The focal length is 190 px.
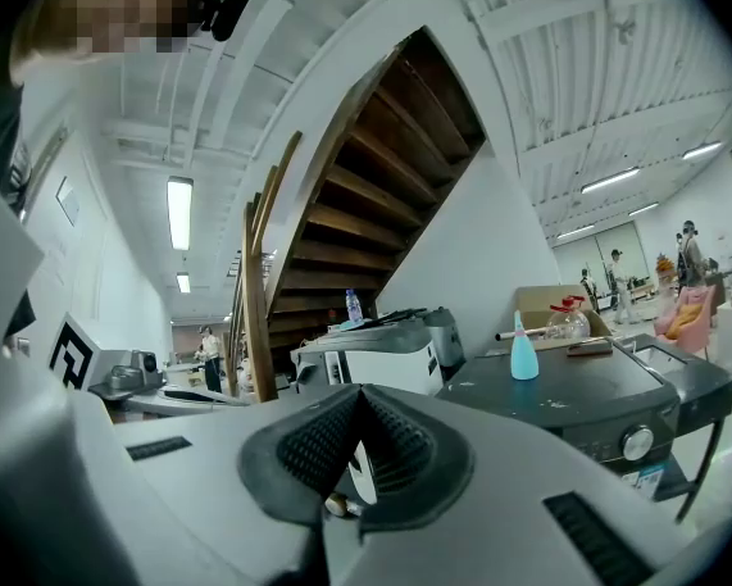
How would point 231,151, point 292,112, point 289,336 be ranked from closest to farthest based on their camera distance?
point 292,112 < point 231,151 < point 289,336

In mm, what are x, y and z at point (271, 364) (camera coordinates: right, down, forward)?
(-771, 590, 1437)

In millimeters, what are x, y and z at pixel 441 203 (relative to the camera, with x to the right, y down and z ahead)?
(772, -911, 1775)

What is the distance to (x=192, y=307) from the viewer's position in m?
3.822

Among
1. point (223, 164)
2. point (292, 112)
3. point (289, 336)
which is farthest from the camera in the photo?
point (289, 336)

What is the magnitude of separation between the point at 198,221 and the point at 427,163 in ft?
8.696

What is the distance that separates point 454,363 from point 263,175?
7.098ft

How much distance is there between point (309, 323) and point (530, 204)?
9.541 ft

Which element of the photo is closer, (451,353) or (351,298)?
(351,298)

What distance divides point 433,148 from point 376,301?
171.9 centimetres

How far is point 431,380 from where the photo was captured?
0.794 m

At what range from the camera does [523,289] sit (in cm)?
136.7

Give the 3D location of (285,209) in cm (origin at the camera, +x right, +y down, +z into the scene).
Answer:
(-81.1, -83.1, 175.1)

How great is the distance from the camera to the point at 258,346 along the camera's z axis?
1.418 m

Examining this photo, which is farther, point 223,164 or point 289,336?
point 289,336

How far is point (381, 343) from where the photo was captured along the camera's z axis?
76.0 centimetres

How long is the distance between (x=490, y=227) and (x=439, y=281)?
719 millimetres

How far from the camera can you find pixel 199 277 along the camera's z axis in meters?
3.437

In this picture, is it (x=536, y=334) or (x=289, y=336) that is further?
(x=289, y=336)

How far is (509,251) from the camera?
147.2cm

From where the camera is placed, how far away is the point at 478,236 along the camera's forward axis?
5.319 ft

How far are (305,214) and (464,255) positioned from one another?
145.7 centimetres

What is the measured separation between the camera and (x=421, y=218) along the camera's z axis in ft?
6.187
